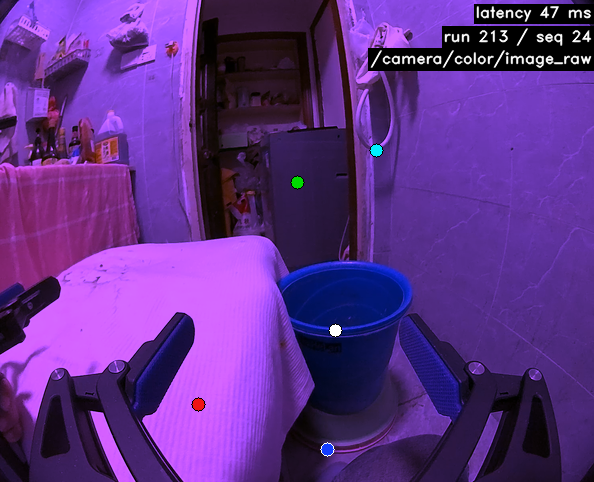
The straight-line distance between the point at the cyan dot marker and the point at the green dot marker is 52.9 centimeters.
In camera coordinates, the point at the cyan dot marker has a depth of 86.3 centimeters.
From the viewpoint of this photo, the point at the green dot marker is 129.2 centimeters away.
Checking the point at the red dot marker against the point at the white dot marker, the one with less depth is the point at the red dot marker.
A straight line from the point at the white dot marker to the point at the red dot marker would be 23.4 centimeters long.
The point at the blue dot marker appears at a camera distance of 44.7 centimeters.
